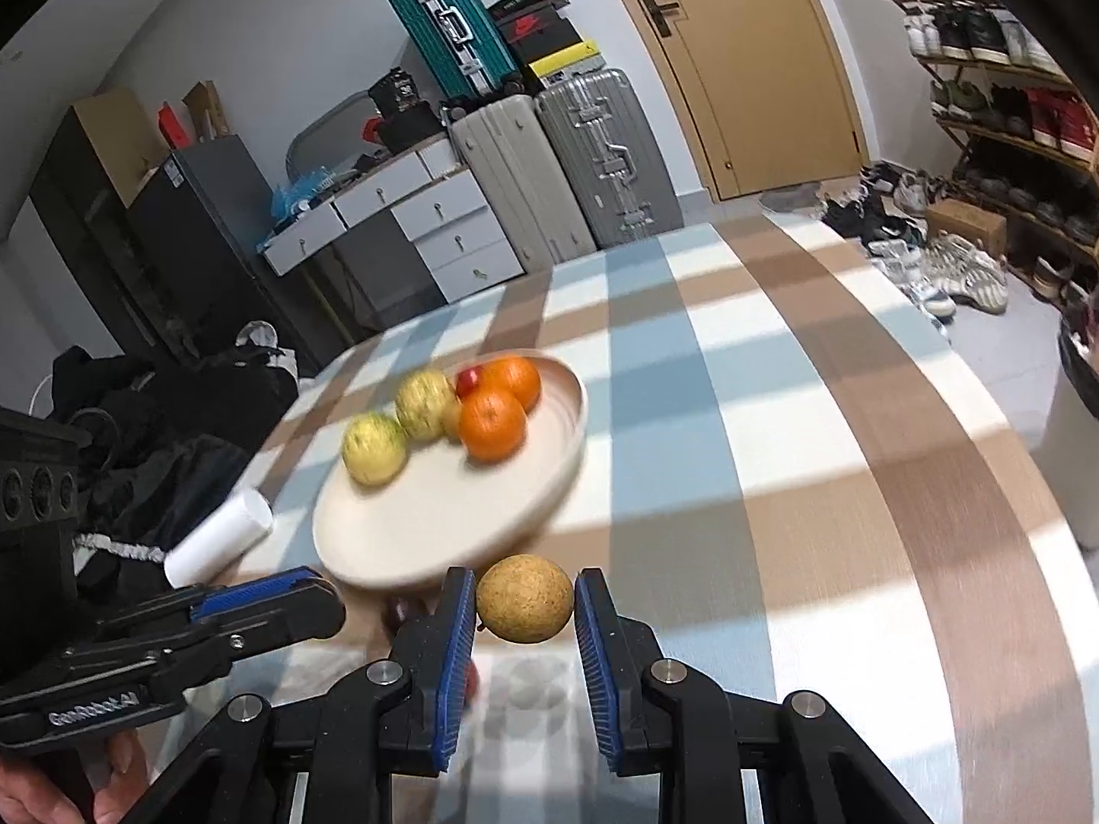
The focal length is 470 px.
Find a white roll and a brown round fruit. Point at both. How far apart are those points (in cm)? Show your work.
White roll: at (220, 535), depth: about 37.1 cm
Brown round fruit: at (526, 601), depth: about 12.4 cm
Gap across the image: about 28.7 cm
Depth gap = 37.1 - 12.4 = 24.7 cm
Total distance = sqrt(gap across the image^2 + depth gap^2) = sqrt(28.7^2 + 24.7^2) = 37.9 cm
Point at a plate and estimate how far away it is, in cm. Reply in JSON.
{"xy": [441, 508], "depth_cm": 30.1}
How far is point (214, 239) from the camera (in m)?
1.71
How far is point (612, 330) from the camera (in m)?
0.38
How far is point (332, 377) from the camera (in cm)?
65.1
